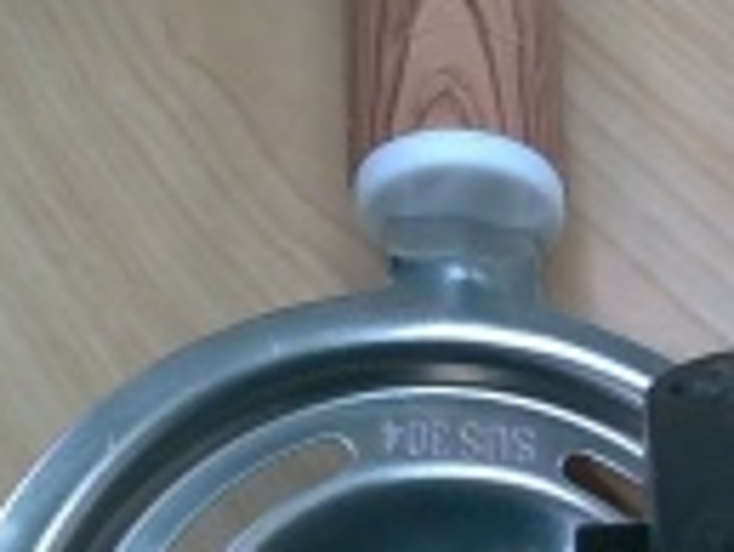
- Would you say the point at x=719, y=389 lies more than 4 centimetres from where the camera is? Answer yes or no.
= Yes.
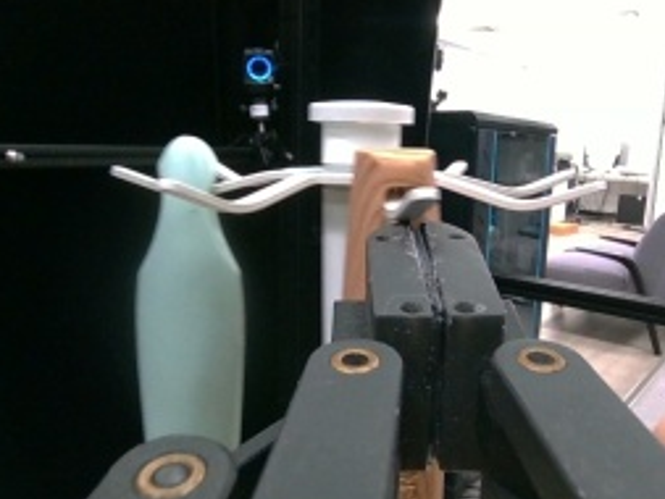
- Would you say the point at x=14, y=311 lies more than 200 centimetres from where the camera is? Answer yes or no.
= No.
